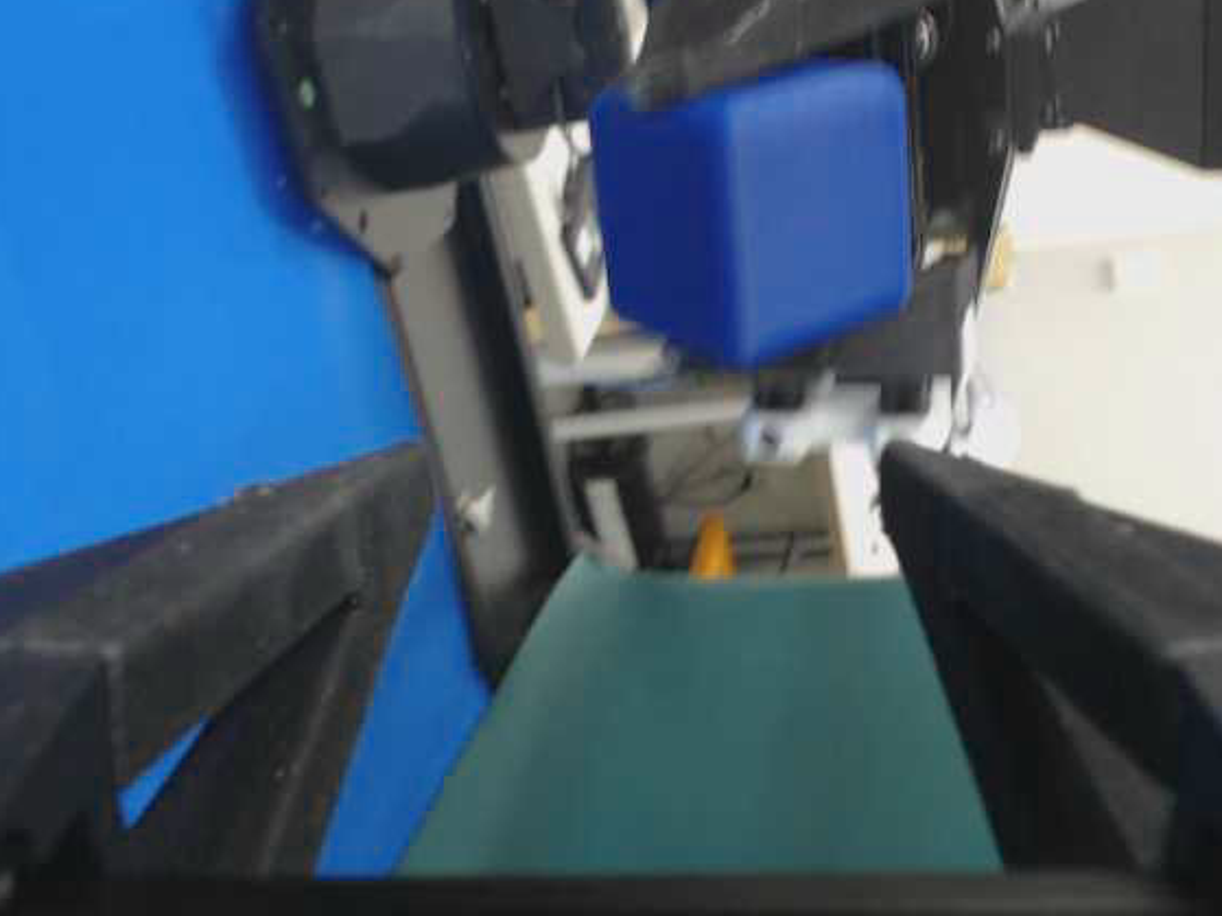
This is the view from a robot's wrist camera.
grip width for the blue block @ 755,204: 5.1 cm
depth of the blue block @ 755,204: 21.7 cm
